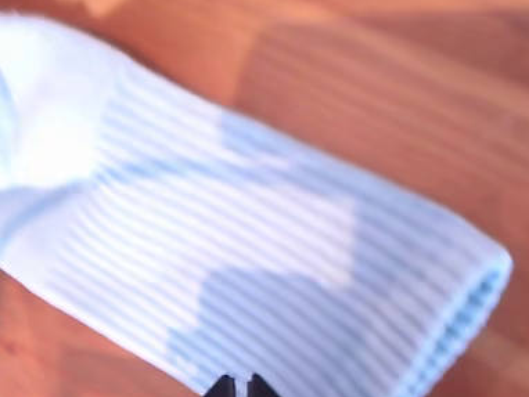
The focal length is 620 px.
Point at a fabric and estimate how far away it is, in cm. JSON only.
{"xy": [216, 245], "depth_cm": 14.9}
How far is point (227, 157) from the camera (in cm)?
14.6
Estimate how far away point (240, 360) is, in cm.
15.0
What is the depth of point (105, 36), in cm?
16.4
